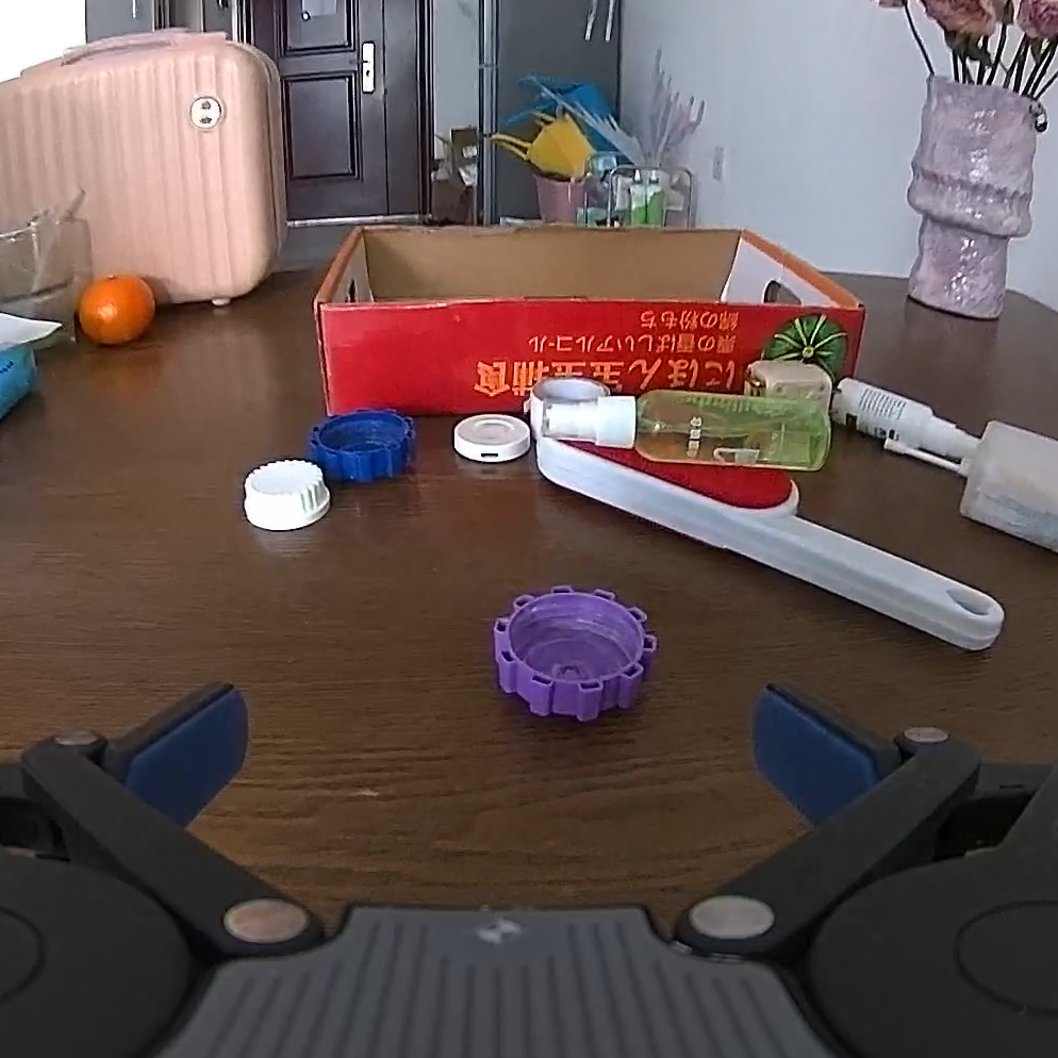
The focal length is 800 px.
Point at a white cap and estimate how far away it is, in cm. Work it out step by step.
Pixel: (284, 492)
Opposite edges: (245, 496), (329, 496)
Span in the image = 329 − 245 = 84 px
True span ≈ 4.0 cm
Depth = focal length × true span / span in the image = 800 × 4.0 / 84 = 38.1 cm
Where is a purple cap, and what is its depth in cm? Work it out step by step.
Pixel: (568, 650)
Opposite edges: (494, 646), (650, 660)
Span in the image = √((650 − 494)² + (660 − 646)²) = 157 px
True span ≈ 5.3 cm
Depth = focal length × true span / span in the image = 800 × 5.3 / 157 = 27.0 cm
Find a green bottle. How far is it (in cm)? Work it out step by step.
Pixel: (668, 425)
Opposite edges: (543, 419), (831, 437)
Span in the image = √((831 − 543)² + (437 − 419)²) = 289 px
True span ≈ 13.1 cm
Depth = focal length × true span / span in the image = 800 × 13.1 / 289 = 36.3 cm
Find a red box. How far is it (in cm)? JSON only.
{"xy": [456, 319], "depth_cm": 43.4}
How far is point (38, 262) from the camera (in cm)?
57.5
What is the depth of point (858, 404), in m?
0.45
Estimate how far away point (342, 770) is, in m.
0.24
